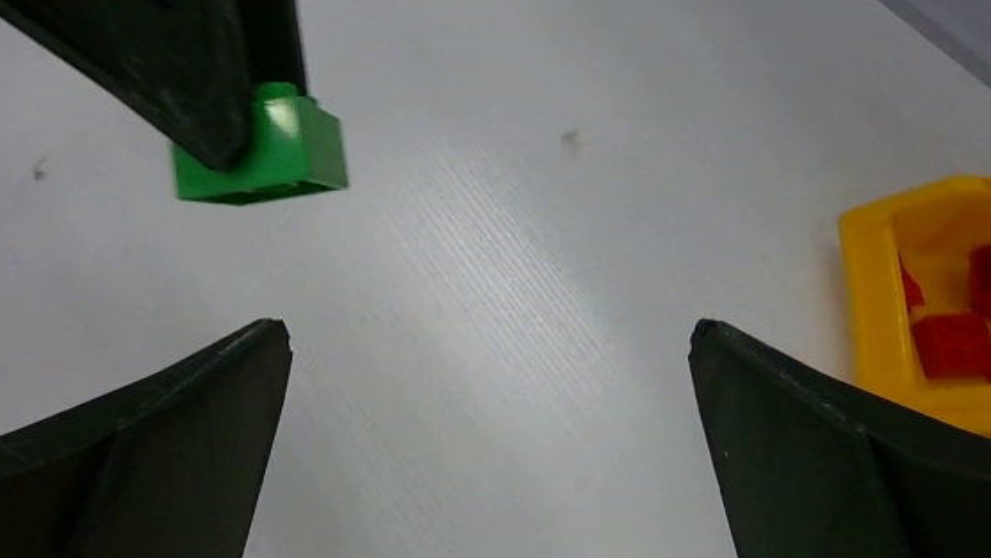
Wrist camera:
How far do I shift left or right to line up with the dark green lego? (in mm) 42 left
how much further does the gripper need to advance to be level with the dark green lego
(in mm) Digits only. 33
